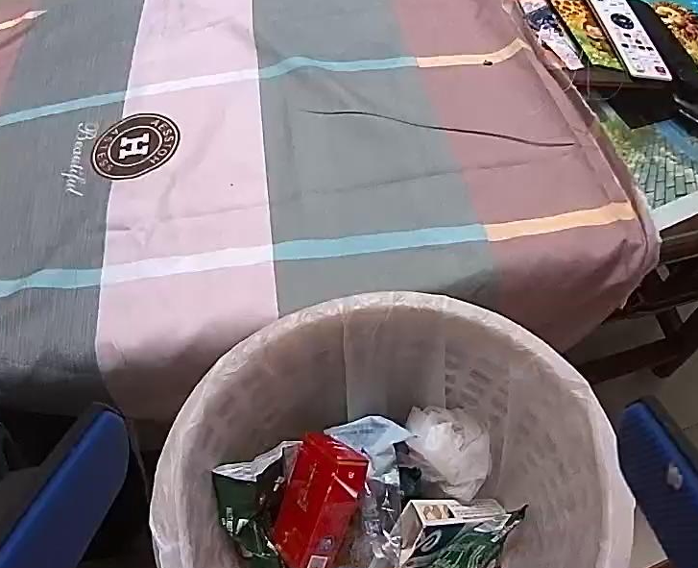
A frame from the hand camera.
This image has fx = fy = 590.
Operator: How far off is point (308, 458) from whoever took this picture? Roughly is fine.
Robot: Approximately 39 cm.
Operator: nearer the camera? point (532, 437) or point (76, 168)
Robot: Point (532, 437).
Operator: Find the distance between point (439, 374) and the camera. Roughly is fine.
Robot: Approximately 42 cm.
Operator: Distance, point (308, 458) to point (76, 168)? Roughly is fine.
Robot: Approximately 31 cm.
